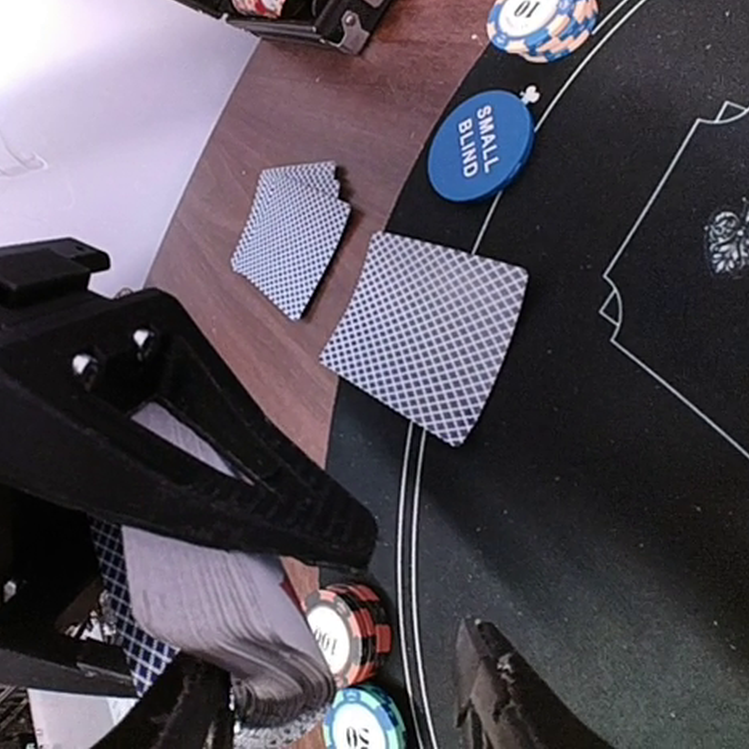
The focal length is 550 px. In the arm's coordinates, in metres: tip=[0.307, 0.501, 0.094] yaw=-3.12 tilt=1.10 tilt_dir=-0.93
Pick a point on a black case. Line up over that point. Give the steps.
Black case: at (347, 12)
Going straight down, the gripper lands at: (347, 651)
Error right in the picture ≈ -0.040 m
Error up in the picture ≈ 0.295 m
Picture right, in the arm's axes = (cos(yaw), sin(yaw)) = (cos(-3.12), sin(-3.12)) = (-1.000, -0.022)
Picture up, in the arm's axes = (-sin(yaw), cos(yaw)) = (0.022, -1.000)
Move = error right × picture right + error up × picture up = -0.040 × (-1.000, -0.022) + 0.295 × (0.022, -1.000) = (0.046, -0.294) m
Target = tip + move = (0.307, 0.501) + (0.046, -0.294) = (0.353, 0.207) m
Distance to move = √(0.046² + (-0.294)²) = 0.298 m
Already lined up (within 0.02 m)? 0.298 ≥ 0.02, so no
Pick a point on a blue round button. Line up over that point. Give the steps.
Blue round button: at (481, 146)
Going straight down, the gripper lands at: (347, 651)
Error right in the picture ≈ 0.007 m
Error up in the picture ≈ 0.160 m
Picture right, in the arm's axes = (cos(yaw), sin(yaw)) = (cos(-3.12), sin(-3.12)) = (-1.000, -0.022)
Picture up, in the arm's axes = (-sin(yaw), cos(yaw)) = (0.022, -1.000)
Move = error right × picture right + error up × picture up = 0.007 × (-1.000, -0.022) + 0.160 × (0.022, -1.000) = (-0.003, -0.160) m
Target = tip + move = (0.307, 0.501) + (-0.003, -0.160) = (0.304, 0.341) m
Distance to move = √((-0.003)² + (-0.160)²) = 0.160 m
Already lined up (within 0.02 m)? 0.160 ≥ 0.02, so no
